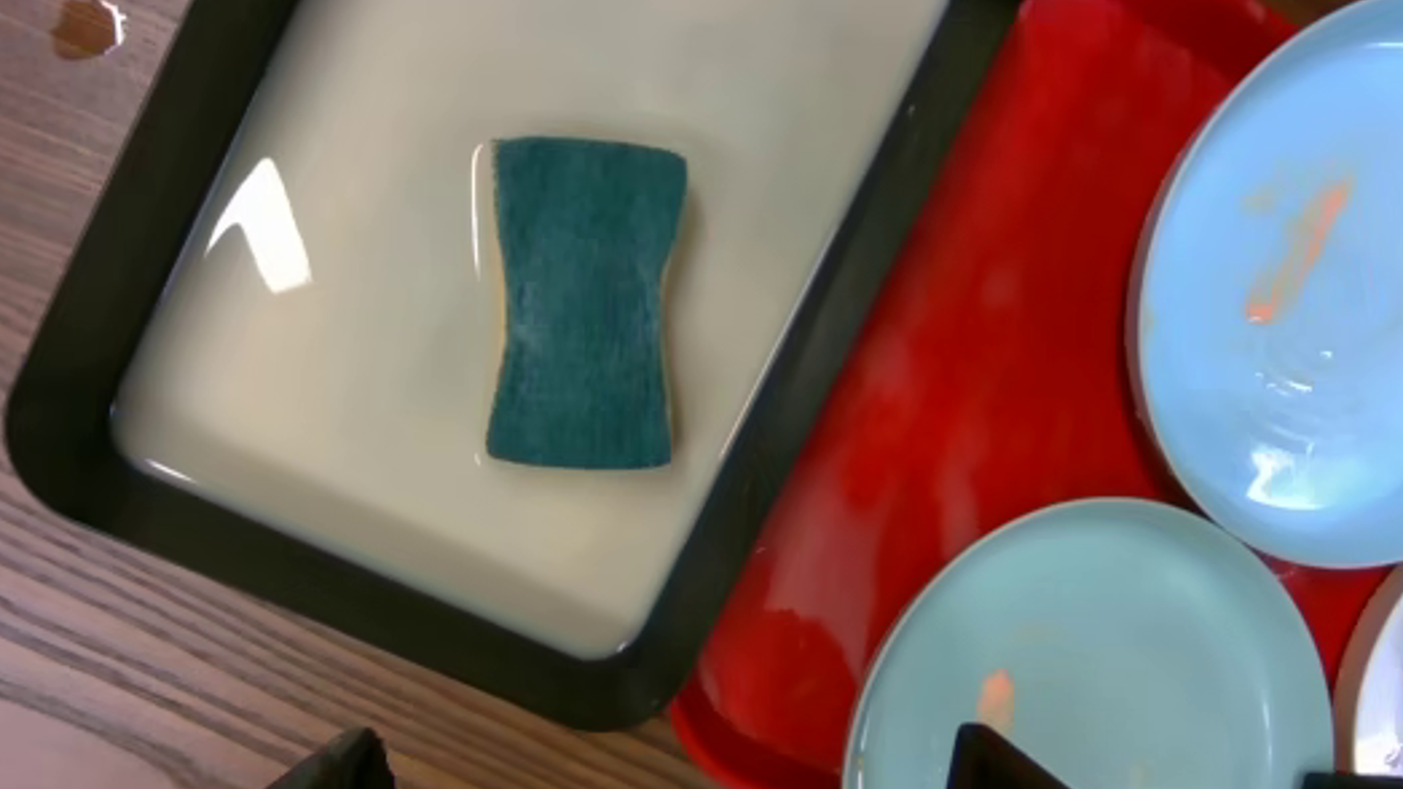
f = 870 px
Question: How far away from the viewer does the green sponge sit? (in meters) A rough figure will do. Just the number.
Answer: 0.24

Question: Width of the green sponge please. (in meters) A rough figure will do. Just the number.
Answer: 0.04

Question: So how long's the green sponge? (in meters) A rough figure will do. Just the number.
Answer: 0.09

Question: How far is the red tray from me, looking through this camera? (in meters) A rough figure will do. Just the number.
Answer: 0.29

